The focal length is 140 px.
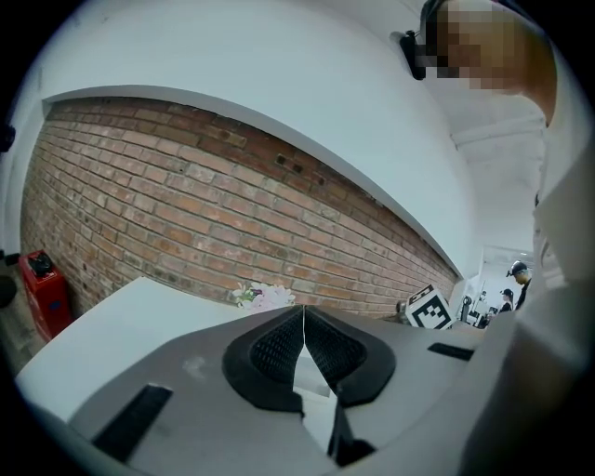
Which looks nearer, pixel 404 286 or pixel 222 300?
pixel 222 300

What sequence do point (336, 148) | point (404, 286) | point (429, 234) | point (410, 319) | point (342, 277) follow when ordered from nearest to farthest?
point (410, 319) < point (336, 148) < point (342, 277) < point (429, 234) < point (404, 286)

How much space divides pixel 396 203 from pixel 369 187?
6.53 inches

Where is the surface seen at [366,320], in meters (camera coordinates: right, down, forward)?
(0.044, 0.054, 0.079)

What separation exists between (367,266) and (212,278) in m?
0.755

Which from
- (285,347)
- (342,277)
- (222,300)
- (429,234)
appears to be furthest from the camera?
(429,234)

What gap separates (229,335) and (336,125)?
2.007 feet

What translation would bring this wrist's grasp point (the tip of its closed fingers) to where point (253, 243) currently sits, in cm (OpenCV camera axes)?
(-18.1, -3.1, 40.7)

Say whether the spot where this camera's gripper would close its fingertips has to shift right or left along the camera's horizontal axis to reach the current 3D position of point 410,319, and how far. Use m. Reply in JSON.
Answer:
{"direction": "right", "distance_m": 0.164}

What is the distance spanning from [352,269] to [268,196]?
21.20 inches

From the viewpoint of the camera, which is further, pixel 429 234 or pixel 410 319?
pixel 429 234

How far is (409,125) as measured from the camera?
57.5 cm

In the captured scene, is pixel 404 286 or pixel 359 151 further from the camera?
pixel 404 286

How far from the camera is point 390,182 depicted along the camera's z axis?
53.9 cm

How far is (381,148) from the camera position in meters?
0.505

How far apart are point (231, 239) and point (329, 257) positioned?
1.405 feet

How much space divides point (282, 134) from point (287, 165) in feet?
0.405

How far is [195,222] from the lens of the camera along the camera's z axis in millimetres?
439

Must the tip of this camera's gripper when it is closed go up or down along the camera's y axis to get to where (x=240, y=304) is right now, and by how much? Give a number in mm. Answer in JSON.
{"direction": "down", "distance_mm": 133}

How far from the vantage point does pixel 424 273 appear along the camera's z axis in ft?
3.313

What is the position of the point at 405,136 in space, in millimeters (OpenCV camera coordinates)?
(591, -561, 564)

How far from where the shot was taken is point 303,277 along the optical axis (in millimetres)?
601

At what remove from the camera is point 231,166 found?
460 millimetres

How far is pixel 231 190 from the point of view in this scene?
1.542 ft

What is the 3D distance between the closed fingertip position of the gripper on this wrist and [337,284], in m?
0.613

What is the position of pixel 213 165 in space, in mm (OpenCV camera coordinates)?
(-315, -267, 436)

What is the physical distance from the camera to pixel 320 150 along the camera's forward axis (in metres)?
0.450
